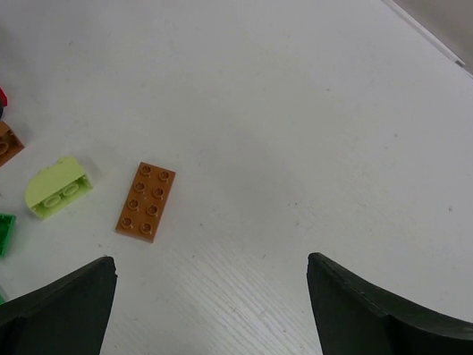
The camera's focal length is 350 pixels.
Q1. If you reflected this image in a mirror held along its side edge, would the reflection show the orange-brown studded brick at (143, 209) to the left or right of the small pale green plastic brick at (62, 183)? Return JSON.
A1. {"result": "left"}

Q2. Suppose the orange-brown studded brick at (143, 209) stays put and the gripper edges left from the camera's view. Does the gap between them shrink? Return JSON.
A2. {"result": "yes"}

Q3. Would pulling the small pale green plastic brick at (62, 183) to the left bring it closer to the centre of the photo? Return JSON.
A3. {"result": "no"}

